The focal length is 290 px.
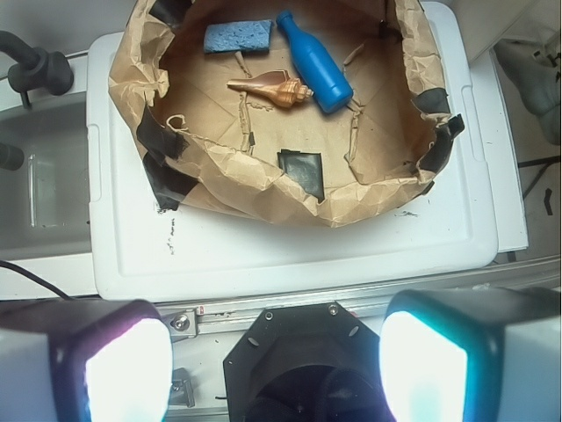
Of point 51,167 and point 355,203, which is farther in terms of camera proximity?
point 51,167

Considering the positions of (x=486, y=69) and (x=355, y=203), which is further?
(x=486, y=69)

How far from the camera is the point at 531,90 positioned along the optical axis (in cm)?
28.8

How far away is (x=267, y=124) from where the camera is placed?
29.9 cm

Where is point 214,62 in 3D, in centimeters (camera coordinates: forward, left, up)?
(30.4, 5.6, 16.3)

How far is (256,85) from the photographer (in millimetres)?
292

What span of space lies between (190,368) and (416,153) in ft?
1.00

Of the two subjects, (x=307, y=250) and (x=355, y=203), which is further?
(x=307, y=250)

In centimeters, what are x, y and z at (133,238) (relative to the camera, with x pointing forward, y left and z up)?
(29.3, 13.7, -2.4)

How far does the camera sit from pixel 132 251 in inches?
11.49

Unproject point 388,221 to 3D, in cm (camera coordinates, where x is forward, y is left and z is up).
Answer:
(28.8, -12.2, -0.6)

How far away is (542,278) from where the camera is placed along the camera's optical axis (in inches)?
11.05

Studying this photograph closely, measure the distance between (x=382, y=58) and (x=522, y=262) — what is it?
0.854ft

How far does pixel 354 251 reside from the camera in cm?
28.6

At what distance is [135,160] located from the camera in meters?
0.30

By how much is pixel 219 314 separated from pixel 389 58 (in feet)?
1.03

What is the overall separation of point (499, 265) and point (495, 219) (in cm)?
4.8

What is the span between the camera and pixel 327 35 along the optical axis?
0.30 meters

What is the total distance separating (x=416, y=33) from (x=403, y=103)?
99 millimetres

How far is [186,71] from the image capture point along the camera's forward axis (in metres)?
0.30

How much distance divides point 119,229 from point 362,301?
256 millimetres
